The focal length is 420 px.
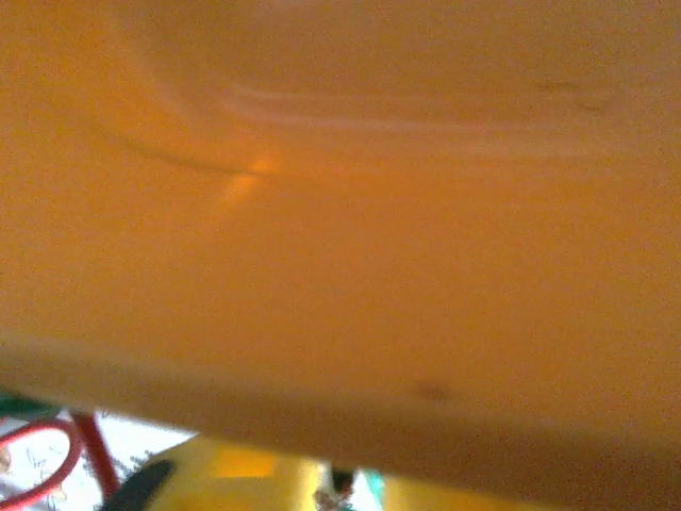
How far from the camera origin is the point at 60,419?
132 mm

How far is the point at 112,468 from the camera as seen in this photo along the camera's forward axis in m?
0.133

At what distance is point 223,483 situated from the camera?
0.058m

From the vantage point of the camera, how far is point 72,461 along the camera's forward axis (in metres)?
0.137

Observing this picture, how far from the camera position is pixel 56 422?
0.132m

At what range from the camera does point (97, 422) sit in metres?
0.128

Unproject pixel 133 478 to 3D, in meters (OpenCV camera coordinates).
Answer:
(-0.031, 0.032, 0.060)

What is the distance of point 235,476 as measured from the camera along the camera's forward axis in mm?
61

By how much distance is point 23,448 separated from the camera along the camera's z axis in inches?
5.62

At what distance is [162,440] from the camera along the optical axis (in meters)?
0.124
